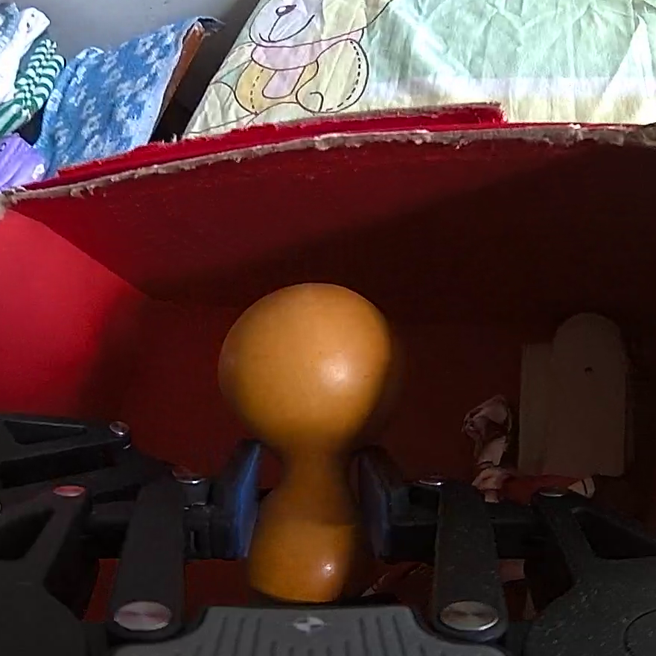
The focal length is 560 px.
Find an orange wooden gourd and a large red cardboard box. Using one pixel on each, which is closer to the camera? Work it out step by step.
Orange wooden gourd: pixel (308, 355), depth ≈ 12.2 cm
Large red cardboard box: pixel (101, 288), depth ≈ 29.1 cm
Comparison: 12.2 < 29.1
Answer: orange wooden gourd
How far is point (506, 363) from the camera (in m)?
0.211
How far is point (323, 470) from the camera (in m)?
0.123
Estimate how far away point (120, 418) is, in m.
0.307
